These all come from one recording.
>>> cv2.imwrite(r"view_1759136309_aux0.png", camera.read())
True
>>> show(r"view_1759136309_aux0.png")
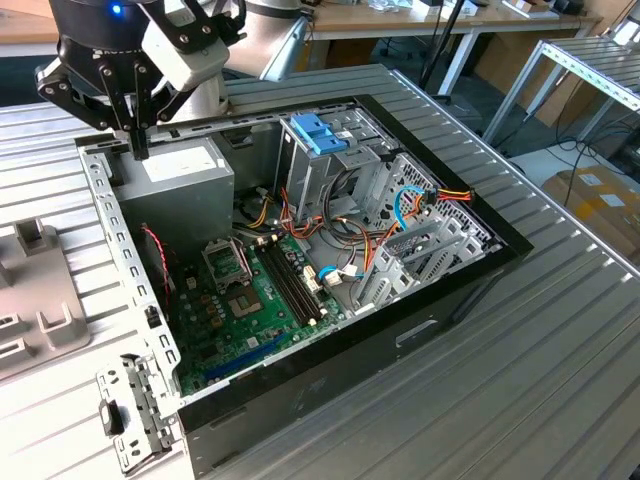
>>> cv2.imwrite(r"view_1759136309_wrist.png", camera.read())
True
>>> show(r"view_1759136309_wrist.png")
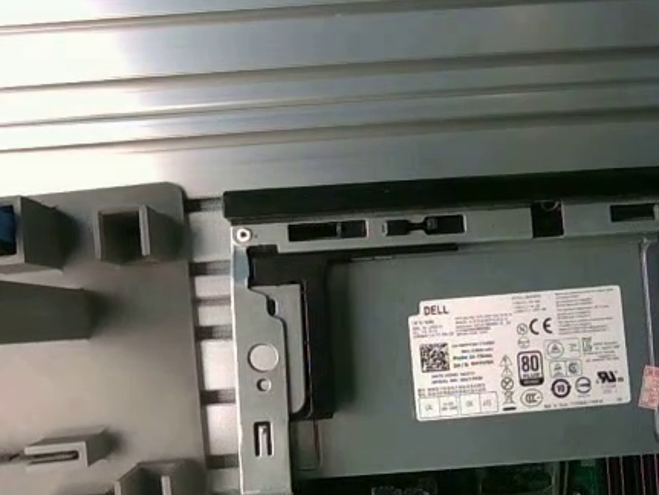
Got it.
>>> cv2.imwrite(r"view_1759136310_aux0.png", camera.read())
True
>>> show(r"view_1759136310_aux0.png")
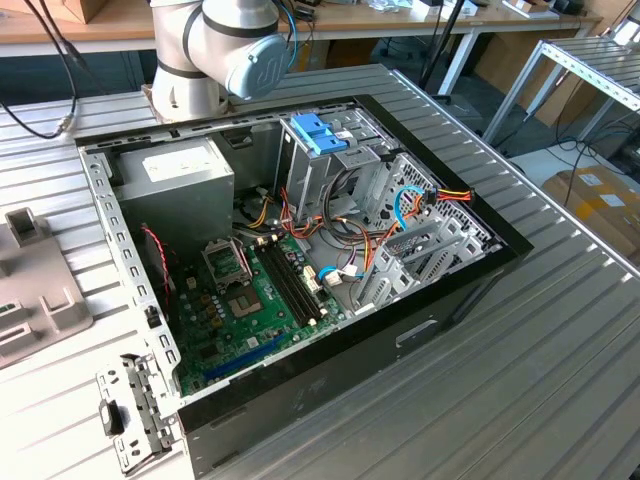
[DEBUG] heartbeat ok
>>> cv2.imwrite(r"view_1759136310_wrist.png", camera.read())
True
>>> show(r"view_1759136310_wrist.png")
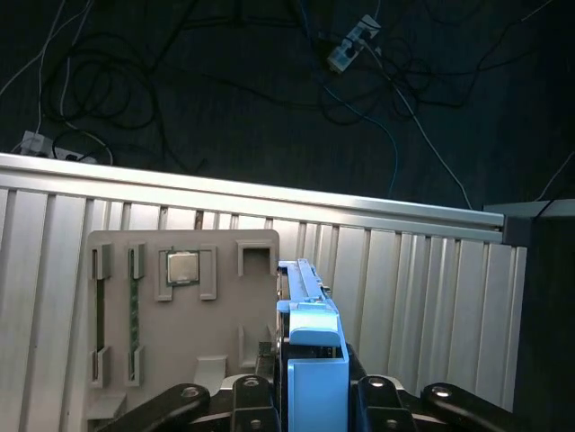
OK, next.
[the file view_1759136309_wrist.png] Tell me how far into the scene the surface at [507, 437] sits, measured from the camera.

Around 20.8 cm

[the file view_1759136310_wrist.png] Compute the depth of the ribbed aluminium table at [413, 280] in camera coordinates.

Around 43.8 cm

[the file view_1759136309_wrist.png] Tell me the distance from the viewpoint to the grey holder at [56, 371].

Around 36.9 cm

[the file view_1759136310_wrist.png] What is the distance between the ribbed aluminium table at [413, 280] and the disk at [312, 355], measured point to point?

Around 35.0 cm

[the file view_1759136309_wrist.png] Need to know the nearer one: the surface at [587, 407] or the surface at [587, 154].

The surface at [587, 407]

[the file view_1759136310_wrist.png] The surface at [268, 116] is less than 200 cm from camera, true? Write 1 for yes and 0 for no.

1

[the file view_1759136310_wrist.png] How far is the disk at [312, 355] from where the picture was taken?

Around 12.2 cm

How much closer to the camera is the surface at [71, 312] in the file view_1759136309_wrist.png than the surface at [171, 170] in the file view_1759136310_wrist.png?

86.3 cm

